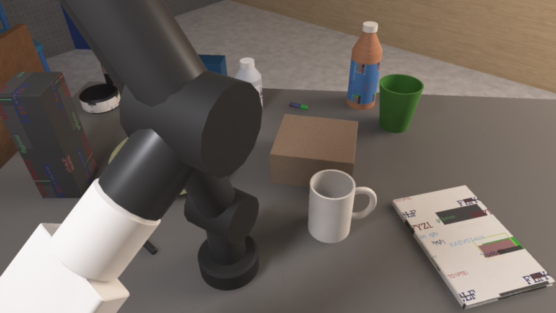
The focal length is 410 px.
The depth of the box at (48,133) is 0.617 m.
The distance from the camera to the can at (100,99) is 0.899 m.
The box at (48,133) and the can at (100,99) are 0.301 m apart.
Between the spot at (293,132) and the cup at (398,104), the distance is 0.221 m.
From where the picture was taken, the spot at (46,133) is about 0.617 m away.
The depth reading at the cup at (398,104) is 0.788 m.
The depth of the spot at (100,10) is 0.224 m.
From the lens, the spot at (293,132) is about 0.733 m away.
